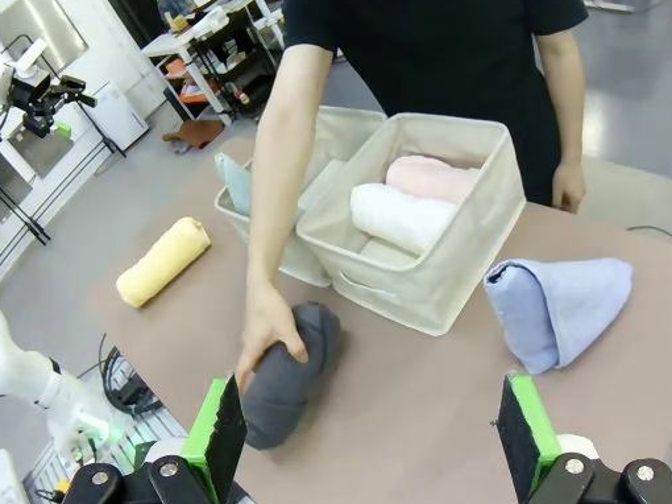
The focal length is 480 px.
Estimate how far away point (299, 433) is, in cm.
62.9
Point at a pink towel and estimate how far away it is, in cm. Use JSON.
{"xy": [423, 177], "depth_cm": 74.0}
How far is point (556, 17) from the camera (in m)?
0.65
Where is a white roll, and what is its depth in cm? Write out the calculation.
Pixel: (409, 220)
Edges: (392, 241), (405, 194)
Span in the image = sqrt((405 - 392)^2 + (241 - 194)^2) = 49 px
True span ≈ 7.1 cm
Distance from the camera = focal length * true span / span in the image = 480 * 7.1 / 49 = 69.6 cm
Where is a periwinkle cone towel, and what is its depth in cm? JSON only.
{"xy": [555, 306], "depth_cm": 47.1}
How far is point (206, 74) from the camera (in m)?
3.05
